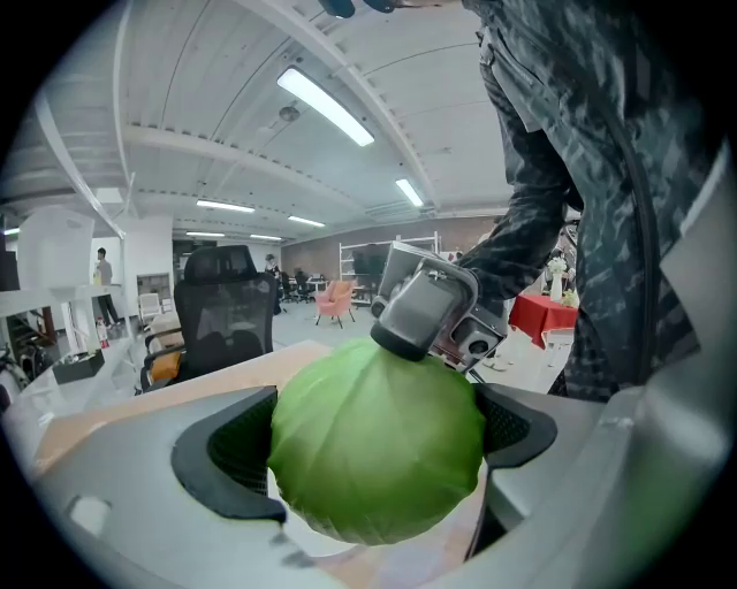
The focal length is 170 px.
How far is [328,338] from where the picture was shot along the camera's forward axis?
2786 mm

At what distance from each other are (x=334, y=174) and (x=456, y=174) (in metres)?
2.376

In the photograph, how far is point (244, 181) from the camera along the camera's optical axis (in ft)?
8.706

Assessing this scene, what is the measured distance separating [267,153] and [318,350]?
127.21 inches

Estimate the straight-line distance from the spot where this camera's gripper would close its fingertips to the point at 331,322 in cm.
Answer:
365.5

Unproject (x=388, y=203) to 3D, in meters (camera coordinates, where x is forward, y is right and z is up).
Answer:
(4.340, 0.462, 2.504)

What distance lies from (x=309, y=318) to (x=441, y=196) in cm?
435.1

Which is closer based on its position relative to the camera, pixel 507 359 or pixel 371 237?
pixel 507 359

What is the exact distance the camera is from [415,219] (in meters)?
4.512

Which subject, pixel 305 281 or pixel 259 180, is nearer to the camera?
pixel 259 180

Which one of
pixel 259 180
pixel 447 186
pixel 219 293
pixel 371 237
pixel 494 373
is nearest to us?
pixel 219 293

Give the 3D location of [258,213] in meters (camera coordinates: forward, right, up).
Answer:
(4.165, -3.217, 2.351)

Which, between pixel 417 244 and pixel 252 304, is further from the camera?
pixel 417 244

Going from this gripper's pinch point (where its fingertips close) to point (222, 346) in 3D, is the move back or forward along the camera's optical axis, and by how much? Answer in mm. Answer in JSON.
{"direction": "forward", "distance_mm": 548}

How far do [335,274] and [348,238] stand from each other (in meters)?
1.177

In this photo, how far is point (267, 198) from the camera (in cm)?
357.5

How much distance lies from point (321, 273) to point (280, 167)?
132.42 inches

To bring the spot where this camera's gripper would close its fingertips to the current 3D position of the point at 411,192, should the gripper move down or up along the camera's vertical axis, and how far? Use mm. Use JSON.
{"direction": "up", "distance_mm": 2019}

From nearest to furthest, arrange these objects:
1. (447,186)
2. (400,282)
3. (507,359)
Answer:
(400,282) < (507,359) < (447,186)

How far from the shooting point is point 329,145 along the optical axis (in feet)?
6.893

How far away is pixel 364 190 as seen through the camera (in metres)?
3.644

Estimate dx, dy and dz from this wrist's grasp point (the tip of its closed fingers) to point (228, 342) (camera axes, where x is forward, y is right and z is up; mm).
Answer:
(566, -689, -170)

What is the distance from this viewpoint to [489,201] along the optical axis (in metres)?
3.680

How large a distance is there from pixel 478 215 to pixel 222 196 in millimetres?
6335

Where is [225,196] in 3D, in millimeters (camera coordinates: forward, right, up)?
(3003, -3416, 2331)

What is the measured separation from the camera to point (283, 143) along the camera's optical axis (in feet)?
6.219

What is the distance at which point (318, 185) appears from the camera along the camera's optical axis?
323.3 centimetres
